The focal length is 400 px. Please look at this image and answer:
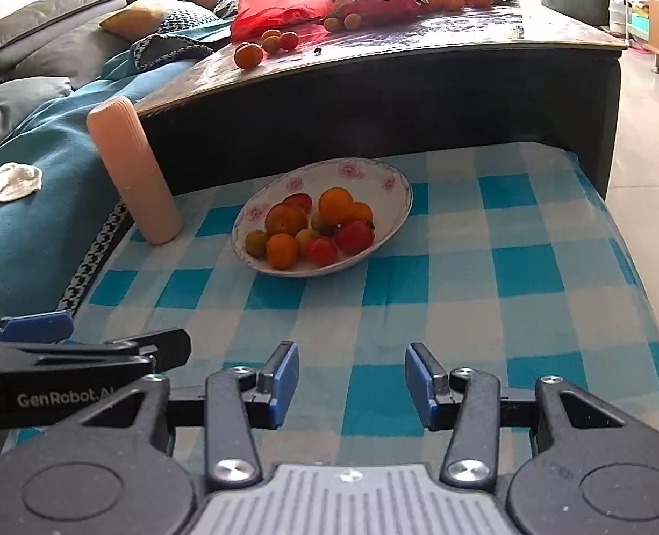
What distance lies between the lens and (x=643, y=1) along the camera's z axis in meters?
1.149

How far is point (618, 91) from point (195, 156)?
0.552 m

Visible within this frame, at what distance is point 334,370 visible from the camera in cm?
29.6

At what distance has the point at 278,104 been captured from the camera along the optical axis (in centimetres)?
44.1

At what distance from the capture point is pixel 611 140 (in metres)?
0.390

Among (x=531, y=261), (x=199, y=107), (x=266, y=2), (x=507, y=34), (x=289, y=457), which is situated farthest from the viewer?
(x=266, y=2)

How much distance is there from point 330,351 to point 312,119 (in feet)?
0.918

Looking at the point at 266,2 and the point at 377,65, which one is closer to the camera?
the point at 377,65

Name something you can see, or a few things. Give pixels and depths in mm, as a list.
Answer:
- dark raised table (401, 47): 375 mm

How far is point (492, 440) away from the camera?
0.066 metres

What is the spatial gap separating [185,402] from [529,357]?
0.244 metres

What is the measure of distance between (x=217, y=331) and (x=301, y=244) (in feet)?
0.366

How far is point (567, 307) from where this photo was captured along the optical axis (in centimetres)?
27.1

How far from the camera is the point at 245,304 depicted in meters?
0.371

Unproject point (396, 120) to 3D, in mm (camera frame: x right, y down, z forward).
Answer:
(76, -170, 438)

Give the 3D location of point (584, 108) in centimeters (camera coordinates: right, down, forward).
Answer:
(29.9, -18.7, 37.6)

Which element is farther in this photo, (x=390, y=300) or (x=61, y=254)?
(x=61, y=254)

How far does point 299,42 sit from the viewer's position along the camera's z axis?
53.9 centimetres
